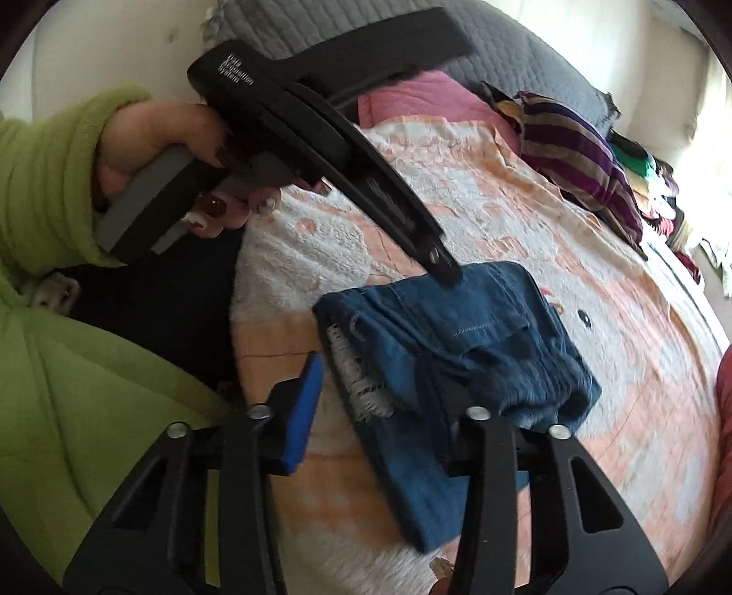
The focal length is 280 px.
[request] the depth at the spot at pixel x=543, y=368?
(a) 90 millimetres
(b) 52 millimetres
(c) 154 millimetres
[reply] (c)
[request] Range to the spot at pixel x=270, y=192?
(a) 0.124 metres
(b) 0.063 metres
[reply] (a)
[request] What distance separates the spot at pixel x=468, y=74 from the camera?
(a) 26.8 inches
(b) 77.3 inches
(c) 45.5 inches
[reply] (a)
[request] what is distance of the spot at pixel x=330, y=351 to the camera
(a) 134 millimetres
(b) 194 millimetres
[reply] (b)
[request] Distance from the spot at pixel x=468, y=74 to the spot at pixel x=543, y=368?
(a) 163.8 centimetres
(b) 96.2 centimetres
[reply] (b)
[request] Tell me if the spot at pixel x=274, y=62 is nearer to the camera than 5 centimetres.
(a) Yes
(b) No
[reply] (b)
